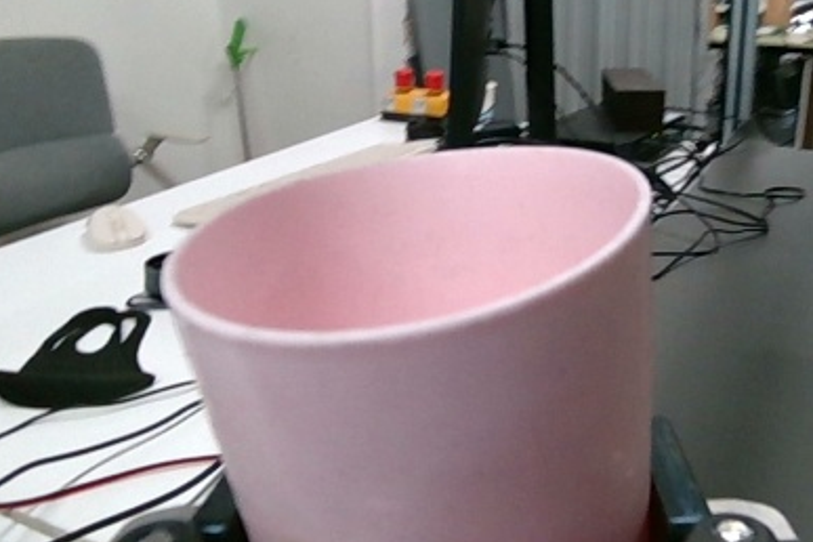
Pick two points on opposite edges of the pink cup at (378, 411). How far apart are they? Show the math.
Actual span ≈ 5.8 cm
Edge pixels: (211, 411), (650, 411)
Span in the image = 650 - 211 = 439 px
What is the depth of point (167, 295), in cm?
10.2
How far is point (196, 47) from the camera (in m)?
2.598
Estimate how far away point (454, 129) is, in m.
0.870
